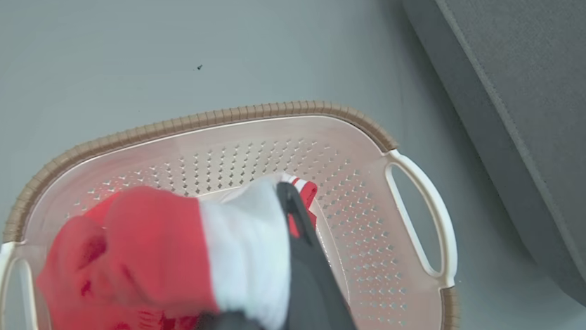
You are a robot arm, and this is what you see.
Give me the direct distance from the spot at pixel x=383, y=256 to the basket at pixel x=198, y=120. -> About 204 millimeters, straight-line.
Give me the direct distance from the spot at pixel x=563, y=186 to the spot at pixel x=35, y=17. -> About 635 millimeters, straight-line.
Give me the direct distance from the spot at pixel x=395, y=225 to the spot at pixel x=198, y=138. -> About 183 millimeters, straight-line.
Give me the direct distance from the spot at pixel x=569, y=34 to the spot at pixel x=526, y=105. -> About 74 millimeters, straight-line.
